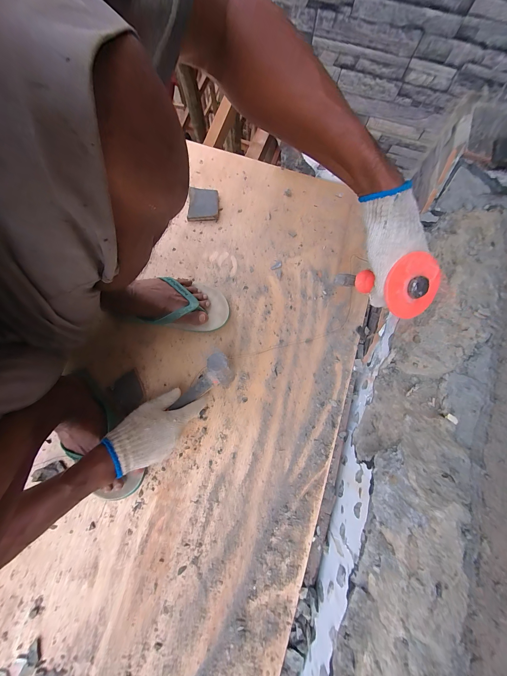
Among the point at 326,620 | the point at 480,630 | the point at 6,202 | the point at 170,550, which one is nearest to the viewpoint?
the point at 6,202

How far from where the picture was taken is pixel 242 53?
9.54 inches

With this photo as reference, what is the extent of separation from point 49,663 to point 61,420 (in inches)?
16.39

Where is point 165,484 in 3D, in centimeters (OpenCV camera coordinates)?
(-17.2, 28.8, 47.8)

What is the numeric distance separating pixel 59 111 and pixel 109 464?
391mm

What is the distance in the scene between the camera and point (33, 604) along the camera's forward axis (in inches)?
16.86

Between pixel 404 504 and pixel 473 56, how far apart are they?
0.687m

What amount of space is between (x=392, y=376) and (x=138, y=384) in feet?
1.677

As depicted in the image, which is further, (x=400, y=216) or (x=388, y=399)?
(x=388, y=399)

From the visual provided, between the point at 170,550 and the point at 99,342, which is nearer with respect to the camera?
the point at 170,550

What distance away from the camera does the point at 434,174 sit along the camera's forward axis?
47.2 cm

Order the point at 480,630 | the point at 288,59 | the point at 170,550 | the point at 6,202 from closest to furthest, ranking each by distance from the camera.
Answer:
the point at 6,202 < the point at 288,59 < the point at 480,630 < the point at 170,550

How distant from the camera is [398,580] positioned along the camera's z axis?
329 mm

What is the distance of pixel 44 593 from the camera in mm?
433

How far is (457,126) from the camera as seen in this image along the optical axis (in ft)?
1.416

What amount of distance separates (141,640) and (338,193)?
1.012 meters

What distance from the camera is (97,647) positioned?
423mm

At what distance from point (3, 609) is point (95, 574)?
16.1 cm

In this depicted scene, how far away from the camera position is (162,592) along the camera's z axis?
0.437m

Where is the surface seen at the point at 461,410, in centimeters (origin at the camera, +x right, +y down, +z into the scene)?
(33.8, 11.9, 39.6)

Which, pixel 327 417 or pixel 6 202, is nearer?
pixel 6 202

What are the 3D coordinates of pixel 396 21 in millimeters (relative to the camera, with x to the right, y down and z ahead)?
(215, -476, 366)

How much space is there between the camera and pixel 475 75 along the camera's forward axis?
1.289ft
